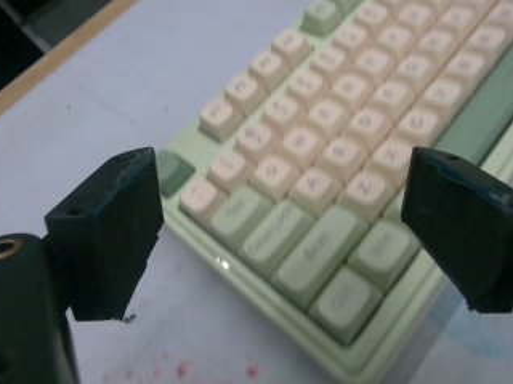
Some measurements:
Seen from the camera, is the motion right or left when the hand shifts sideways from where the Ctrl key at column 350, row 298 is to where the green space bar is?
right
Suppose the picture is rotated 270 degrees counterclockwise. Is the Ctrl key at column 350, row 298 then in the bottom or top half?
bottom
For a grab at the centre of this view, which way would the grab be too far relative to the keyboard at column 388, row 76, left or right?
left
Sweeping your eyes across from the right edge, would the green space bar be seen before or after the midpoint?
before
